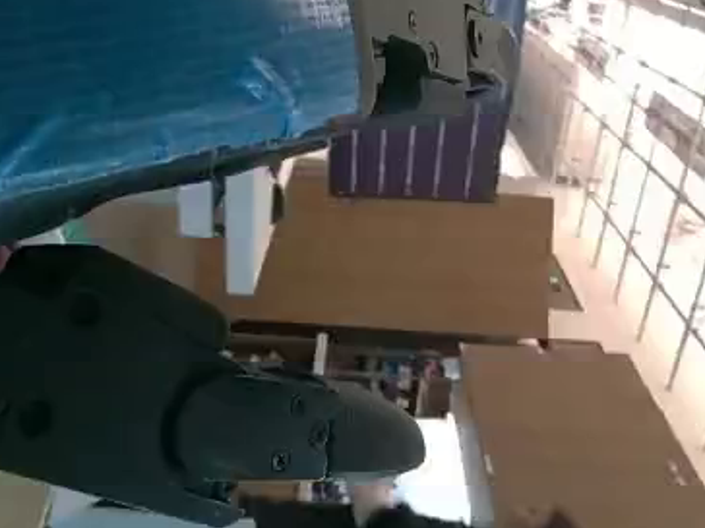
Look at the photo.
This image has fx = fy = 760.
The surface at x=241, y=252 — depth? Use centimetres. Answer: 151.8 centimetres
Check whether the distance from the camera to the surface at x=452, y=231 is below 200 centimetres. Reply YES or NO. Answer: NO
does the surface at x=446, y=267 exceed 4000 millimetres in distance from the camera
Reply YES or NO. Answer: NO
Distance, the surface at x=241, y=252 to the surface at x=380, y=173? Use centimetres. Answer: 38.8 centimetres
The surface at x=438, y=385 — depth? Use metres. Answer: 3.017 metres
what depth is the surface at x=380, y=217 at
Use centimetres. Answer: 309.6 centimetres
